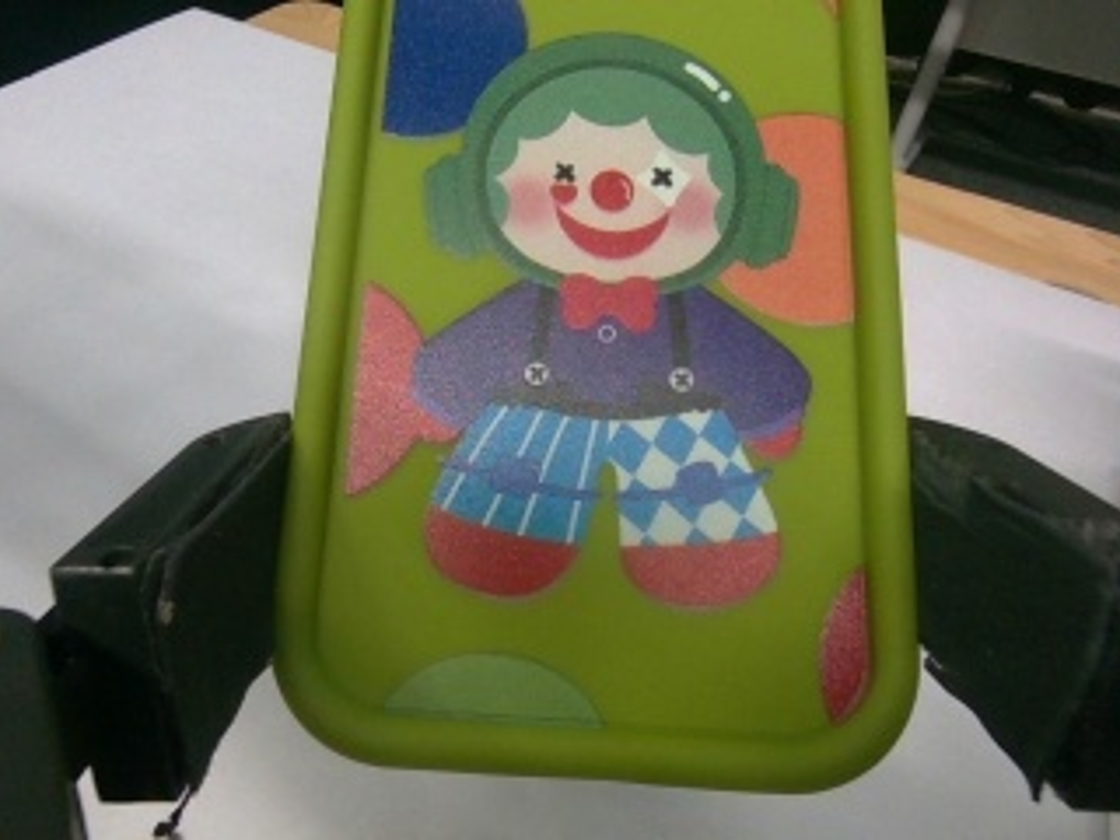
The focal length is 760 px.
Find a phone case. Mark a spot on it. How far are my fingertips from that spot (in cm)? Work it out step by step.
Where the fingertips would meet: pixel (569, 475), depth ≈ 11.2 cm
Phone case: pixel (596, 579), depth ≈ 8.4 cm
Ahead = object depth - fingertip depth = 8.4 - 11.2 = -2.8 cm
Right of the fingertips ≈ 0.1 cm
Down from the fingertips ≈ 0.9 cm
Straight-line distance = sqrt(ahead^2 + right^2 + down^2) = sqrt((-2.8)^2 + 0.1^2 + 0.9^2) = 2.9 cm
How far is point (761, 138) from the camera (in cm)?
9.3
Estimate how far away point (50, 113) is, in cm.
40.8
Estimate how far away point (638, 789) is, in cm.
19.0
